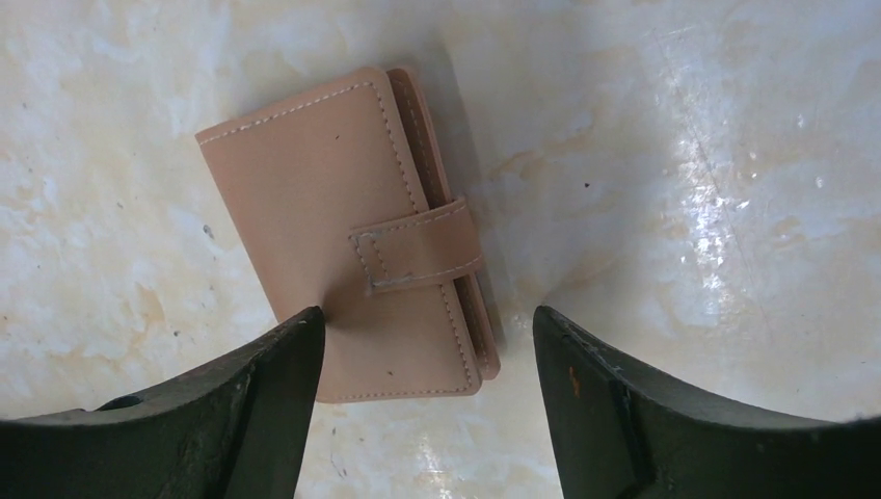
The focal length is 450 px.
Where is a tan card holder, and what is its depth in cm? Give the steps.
Position in the image: (356, 228)
Edges: (300, 94), (422, 396)
Size in pixels = √((422 - 300)² + (396 - 94)²) = 326 px
Physical size ≈ 10.5 cm
Depth = focal length · physical size / size in pixels = 450 · 10.5 / 326 = 14.5 cm
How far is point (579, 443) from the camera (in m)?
0.101
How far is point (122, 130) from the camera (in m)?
0.173
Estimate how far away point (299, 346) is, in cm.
11.9
